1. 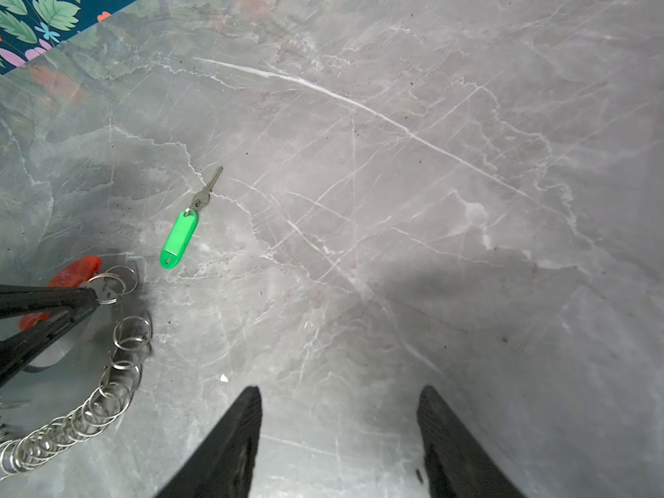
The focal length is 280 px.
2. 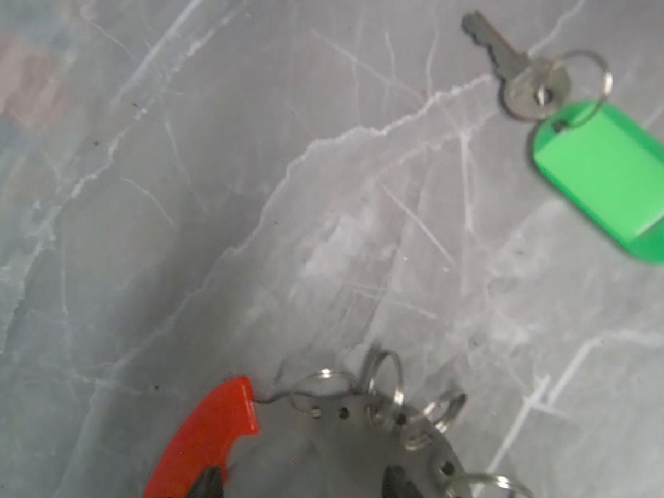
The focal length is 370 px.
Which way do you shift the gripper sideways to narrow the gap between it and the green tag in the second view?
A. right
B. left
A
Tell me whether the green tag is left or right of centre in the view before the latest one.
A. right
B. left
B
